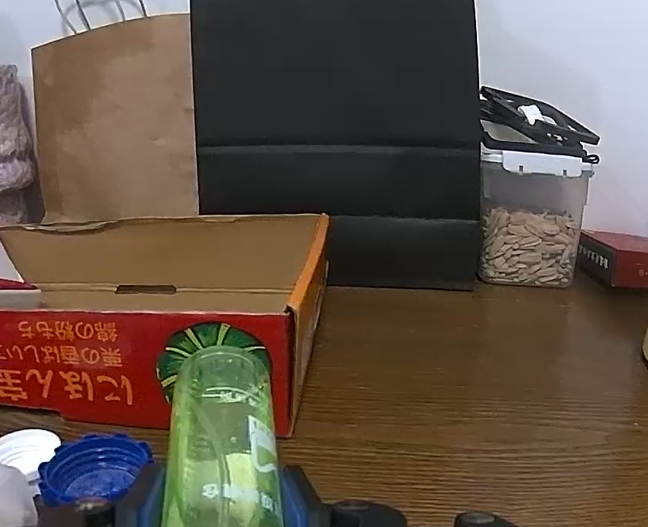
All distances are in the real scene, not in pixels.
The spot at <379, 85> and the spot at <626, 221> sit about 13.6 inches from each other.
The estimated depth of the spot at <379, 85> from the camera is 19.0 inches.
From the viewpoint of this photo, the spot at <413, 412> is 12.4 inches away.
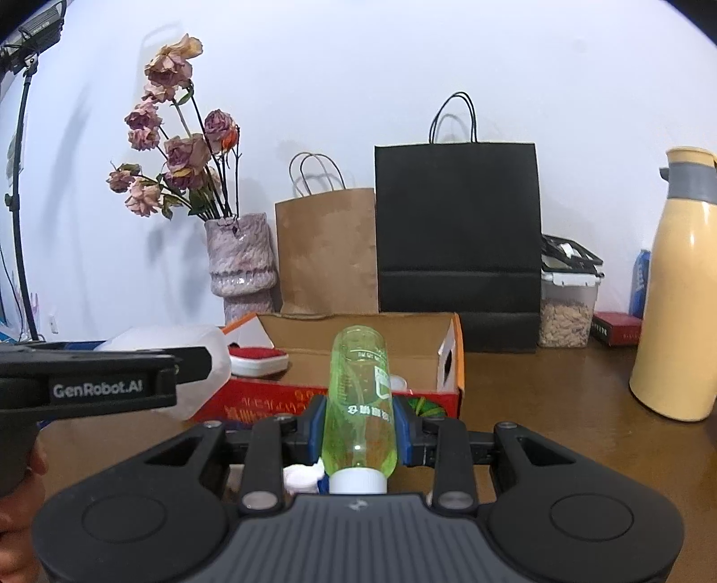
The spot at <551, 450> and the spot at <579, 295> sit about 19.2 inches from each other.
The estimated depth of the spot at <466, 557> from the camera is 1.6 inches.
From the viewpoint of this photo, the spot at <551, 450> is 2.8 inches away.
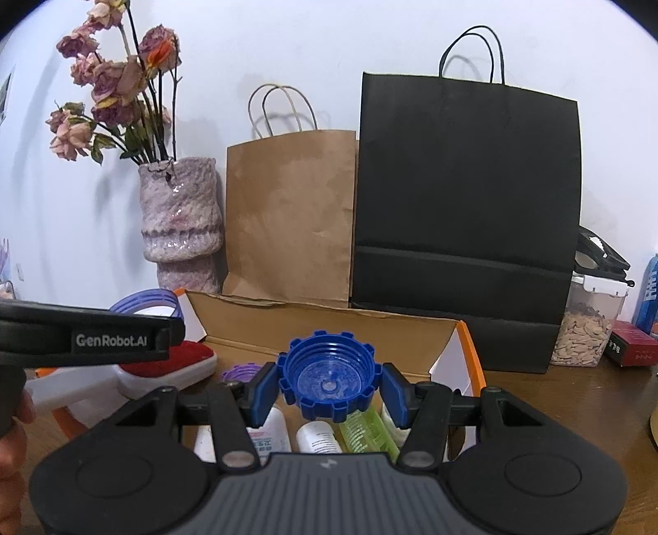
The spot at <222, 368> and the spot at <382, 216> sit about 9.5 inches from each other.
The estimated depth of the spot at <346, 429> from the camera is 8.2 inches.
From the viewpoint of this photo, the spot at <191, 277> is 16.9 inches away.
